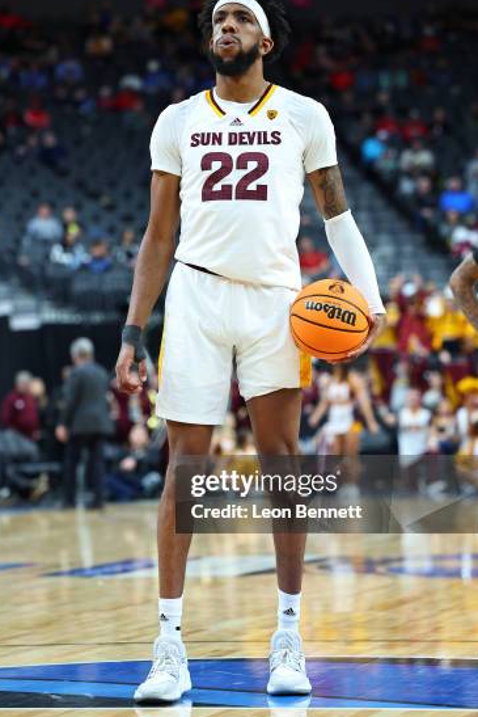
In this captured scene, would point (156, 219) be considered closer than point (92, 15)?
Yes

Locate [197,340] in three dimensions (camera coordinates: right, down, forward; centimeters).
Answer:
(-13, -6, 448)

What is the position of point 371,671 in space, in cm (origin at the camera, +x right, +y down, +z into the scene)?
(44, 104, 466)

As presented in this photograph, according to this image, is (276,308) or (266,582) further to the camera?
(266,582)

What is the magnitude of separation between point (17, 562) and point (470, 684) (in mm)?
5266

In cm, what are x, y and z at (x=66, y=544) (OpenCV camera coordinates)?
(-130, 140, 1050)

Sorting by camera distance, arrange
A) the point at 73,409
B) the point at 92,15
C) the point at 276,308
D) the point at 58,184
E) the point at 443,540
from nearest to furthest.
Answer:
the point at 276,308 → the point at 443,540 → the point at 73,409 → the point at 58,184 → the point at 92,15

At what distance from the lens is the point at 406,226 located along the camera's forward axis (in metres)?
21.1

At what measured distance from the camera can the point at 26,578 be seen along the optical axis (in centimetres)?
814

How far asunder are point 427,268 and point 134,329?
15.1 metres

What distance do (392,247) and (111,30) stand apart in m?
8.54

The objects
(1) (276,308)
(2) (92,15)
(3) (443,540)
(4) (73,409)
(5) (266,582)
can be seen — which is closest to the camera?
(1) (276,308)

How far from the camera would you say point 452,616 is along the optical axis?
6.07 m

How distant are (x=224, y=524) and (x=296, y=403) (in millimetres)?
5151

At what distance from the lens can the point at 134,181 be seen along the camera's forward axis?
22002 mm

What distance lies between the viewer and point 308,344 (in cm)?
439

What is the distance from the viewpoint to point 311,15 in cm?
2756

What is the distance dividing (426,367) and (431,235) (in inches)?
213

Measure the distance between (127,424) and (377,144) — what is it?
26.8ft

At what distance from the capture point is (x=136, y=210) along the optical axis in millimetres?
21142

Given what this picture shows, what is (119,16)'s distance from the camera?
2708cm

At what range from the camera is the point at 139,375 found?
4554 millimetres

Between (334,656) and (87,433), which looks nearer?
(334,656)
